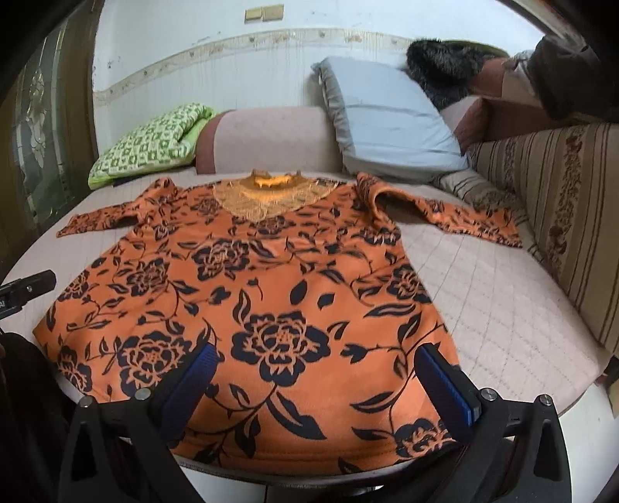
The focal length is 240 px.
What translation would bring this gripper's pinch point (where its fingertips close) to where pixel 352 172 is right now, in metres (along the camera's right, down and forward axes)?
(0.104, -0.295, 0.475)

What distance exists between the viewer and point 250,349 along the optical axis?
150 millimetres

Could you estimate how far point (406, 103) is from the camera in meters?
0.53

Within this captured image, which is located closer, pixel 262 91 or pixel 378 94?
pixel 378 94

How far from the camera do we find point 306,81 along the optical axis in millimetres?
769

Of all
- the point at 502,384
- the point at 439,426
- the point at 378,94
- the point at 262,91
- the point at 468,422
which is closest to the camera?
the point at 468,422

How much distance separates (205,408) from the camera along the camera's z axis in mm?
111

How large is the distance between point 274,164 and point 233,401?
68.7 centimetres

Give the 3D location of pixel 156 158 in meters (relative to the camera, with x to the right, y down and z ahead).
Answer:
(-0.526, -0.368, 0.609)

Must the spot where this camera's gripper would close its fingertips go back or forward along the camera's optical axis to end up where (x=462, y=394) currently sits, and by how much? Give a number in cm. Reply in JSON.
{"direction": "back", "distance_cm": 6.7}

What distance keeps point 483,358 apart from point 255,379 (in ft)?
0.58

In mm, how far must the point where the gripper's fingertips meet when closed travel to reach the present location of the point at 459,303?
163

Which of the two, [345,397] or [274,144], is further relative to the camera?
[274,144]

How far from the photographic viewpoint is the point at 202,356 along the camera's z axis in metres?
0.09

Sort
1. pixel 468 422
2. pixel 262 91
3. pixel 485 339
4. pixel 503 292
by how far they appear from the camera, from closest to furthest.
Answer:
pixel 468 422 → pixel 485 339 → pixel 503 292 → pixel 262 91

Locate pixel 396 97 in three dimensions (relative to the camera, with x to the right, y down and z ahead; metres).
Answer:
(0.239, -0.489, 0.527)

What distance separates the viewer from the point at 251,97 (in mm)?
808

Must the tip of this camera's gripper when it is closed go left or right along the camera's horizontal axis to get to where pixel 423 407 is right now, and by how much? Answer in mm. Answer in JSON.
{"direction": "right", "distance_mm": 65}

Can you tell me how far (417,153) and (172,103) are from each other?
109.6 cm

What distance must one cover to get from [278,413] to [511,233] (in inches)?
19.30

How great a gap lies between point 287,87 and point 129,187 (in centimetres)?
72.6

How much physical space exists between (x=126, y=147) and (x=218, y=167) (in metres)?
0.39

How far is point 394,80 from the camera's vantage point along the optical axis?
554 millimetres

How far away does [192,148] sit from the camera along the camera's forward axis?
64.9cm

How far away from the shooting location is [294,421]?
0.11 meters

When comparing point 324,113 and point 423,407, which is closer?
point 423,407

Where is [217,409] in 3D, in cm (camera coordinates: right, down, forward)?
(-5.5, 8.2, 11.2)
